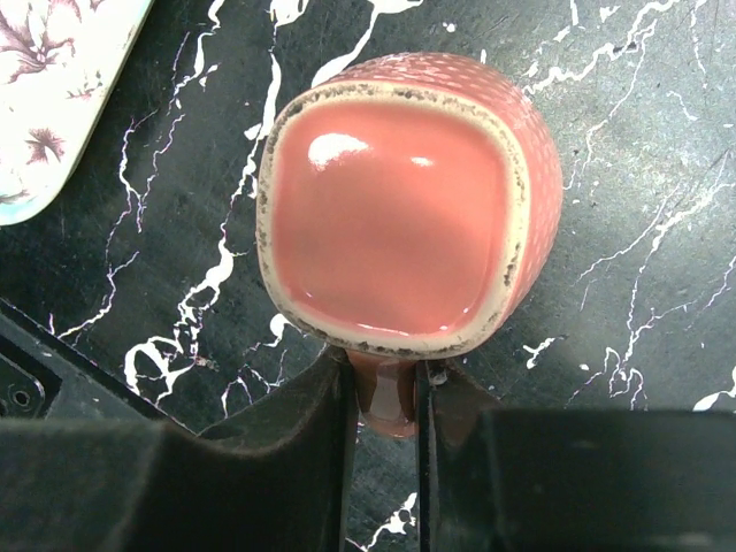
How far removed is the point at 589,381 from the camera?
0.191 m

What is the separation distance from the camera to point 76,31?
198 mm

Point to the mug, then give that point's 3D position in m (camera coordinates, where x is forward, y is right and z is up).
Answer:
[397,219], at (0.087, 0.005, 0.010)

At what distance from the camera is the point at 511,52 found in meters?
0.168

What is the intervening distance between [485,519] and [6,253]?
27.0cm

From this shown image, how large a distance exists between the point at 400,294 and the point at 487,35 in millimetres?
122

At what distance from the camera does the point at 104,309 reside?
0.770 ft

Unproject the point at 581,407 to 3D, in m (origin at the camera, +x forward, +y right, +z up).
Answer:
(0.195, 0.087, -0.054)

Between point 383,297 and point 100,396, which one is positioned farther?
point 100,396

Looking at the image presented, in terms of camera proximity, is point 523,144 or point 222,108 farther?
point 222,108

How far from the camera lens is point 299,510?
0.054 m

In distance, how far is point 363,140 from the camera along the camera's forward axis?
0.279 feet

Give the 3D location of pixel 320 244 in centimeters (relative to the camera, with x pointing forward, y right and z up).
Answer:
(9.1, -0.8, 0.6)

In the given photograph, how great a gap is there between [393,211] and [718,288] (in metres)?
0.151

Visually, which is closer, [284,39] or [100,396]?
[284,39]

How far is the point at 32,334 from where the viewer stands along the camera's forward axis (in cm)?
24.7

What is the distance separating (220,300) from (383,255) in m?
0.147

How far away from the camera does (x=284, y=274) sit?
0.095 m
